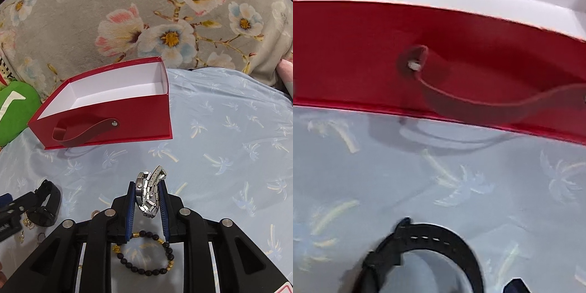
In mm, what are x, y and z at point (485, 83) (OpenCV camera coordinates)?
(32, -44, 237)

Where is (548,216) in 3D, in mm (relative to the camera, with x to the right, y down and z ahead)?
(73, 44, 215)

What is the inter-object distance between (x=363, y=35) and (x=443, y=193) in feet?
0.371

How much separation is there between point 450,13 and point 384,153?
0.102 metres

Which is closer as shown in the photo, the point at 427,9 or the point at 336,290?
the point at 336,290

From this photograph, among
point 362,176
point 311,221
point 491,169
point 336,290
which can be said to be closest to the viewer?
point 336,290

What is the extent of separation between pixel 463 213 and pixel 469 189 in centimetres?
1.9

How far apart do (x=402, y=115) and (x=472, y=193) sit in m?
0.084

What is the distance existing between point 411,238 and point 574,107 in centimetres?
15.8

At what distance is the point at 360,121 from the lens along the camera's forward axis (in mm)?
249

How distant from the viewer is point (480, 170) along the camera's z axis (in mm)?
233

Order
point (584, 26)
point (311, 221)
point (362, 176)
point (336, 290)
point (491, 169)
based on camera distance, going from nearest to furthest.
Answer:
point (336, 290), point (311, 221), point (362, 176), point (491, 169), point (584, 26)

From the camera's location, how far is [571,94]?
0.228 m

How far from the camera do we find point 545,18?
0.397 meters

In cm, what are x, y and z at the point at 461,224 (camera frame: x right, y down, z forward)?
(1.3, 4.6, 20.1)

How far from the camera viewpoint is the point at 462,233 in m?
0.197

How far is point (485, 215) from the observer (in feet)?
0.682

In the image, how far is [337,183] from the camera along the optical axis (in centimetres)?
20.7

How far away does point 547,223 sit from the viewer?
211mm

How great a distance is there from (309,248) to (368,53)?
0.428 feet

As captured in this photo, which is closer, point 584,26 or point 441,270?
point 441,270

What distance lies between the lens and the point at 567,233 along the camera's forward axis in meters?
0.208

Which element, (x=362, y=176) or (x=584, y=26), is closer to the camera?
(x=362, y=176)
